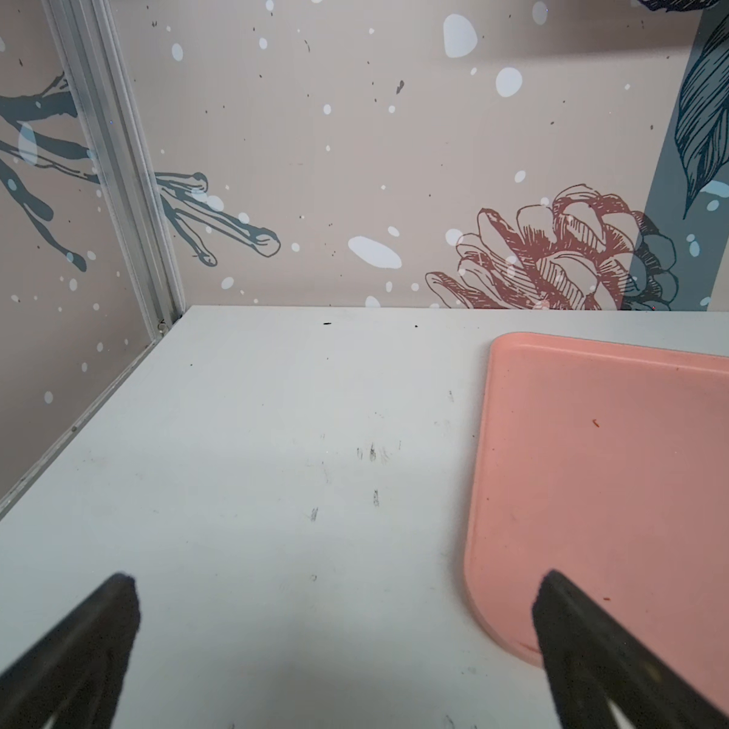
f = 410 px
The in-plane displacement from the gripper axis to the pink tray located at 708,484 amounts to 23.1 cm right and 8.9 cm down.
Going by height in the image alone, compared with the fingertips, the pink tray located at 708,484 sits higher.
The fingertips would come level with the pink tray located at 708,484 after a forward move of 12.5 cm.
